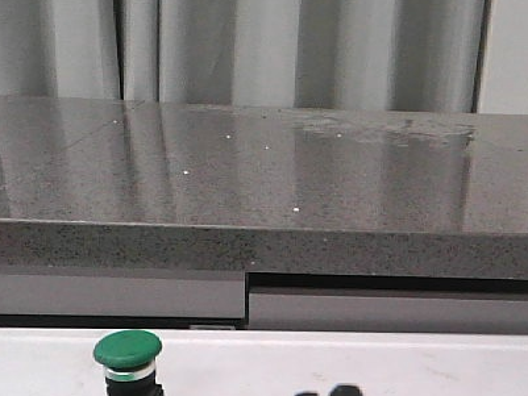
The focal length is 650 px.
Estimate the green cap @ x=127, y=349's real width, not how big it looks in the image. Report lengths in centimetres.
3.9 centimetres
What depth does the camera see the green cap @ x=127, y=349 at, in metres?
0.383 metres
